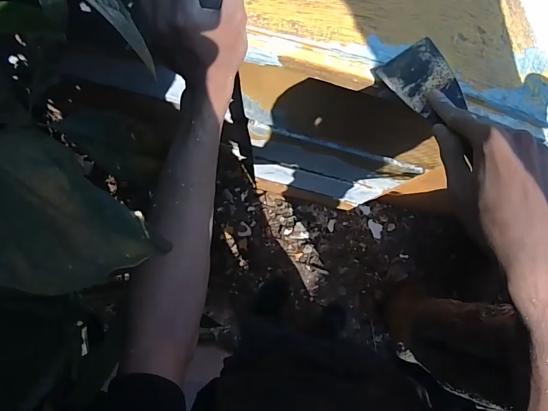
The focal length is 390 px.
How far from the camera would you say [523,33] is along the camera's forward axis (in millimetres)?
308

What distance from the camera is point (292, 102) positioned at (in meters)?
0.59

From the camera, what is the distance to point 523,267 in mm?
214

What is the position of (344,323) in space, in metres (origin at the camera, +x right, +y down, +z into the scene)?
(0.252, 0.447, 1.405)

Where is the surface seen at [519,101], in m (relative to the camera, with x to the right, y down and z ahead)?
(0.252, -0.107, 0.335)

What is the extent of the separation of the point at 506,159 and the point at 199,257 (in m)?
0.27

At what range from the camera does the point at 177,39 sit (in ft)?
1.01

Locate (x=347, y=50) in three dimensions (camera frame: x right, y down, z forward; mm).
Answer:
(66, -146, 342)

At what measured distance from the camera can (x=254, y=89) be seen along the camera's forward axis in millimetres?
591

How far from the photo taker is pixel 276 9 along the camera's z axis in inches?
13.08

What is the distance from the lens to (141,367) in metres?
0.30

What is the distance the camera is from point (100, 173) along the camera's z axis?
309mm

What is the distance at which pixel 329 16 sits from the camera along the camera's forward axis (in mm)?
329

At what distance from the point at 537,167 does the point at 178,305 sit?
1.004 feet
